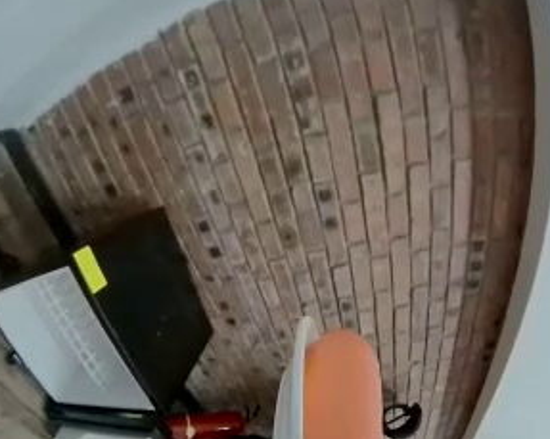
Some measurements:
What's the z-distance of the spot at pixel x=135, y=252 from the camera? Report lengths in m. 0.626 meters
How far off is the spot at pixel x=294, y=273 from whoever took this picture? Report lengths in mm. 859 millimeters
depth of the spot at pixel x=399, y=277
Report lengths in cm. 81.2 centimeters
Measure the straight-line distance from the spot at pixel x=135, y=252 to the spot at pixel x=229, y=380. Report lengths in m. 0.792 meters
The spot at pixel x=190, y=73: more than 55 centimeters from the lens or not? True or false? true
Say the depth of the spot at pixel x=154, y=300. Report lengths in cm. 64.1 centimeters
